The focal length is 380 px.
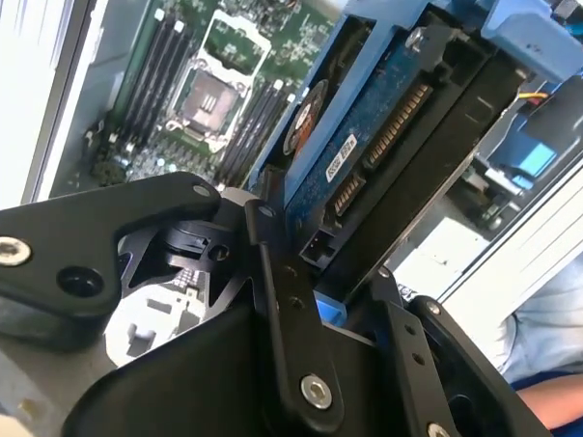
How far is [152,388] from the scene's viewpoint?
0.199 feet

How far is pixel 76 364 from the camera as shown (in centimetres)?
6.2

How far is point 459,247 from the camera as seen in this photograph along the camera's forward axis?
382 mm

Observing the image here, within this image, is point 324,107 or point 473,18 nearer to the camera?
point 473,18

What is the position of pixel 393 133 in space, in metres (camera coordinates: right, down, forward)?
(0.026, -0.022, 0.098)

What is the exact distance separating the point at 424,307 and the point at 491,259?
32.1 centimetres

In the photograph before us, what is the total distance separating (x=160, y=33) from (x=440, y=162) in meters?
0.40

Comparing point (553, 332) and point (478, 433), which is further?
point (553, 332)

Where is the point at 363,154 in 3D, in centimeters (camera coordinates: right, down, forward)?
(1.9, -1.7, 10.3)

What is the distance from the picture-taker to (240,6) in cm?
39.8

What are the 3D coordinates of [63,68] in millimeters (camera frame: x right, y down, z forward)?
(-175, -115, 291)

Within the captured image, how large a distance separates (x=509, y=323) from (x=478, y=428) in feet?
3.38

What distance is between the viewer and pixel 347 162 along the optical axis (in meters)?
0.11

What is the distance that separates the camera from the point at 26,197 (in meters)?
0.35

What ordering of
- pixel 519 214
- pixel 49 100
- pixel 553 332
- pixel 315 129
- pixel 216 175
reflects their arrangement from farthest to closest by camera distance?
pixel 553 332 > pixel 216 175 > pixel 519 214 > pixel 49 100 > pixel 315 129

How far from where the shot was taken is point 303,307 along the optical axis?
8.4 cm

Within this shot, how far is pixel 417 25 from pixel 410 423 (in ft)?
0.32

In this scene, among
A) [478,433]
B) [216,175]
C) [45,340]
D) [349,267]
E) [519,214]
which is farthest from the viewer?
[216,175]

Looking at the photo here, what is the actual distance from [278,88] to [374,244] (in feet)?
1.20

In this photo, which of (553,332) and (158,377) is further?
(553,332)

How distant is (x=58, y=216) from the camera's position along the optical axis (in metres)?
0.07

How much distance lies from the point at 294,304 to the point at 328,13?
1.323 ft

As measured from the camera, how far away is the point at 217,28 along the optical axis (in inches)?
16.04
